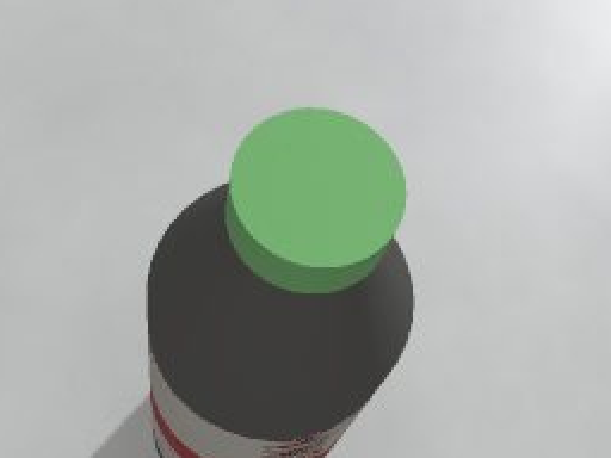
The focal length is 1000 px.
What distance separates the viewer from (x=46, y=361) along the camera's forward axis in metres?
0.338

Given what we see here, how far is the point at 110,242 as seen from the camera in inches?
14.04

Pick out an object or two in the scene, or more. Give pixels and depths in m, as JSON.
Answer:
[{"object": "bottle", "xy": [280, 330], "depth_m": 0.192}]

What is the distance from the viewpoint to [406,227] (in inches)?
14.68

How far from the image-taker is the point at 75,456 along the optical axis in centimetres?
32.7
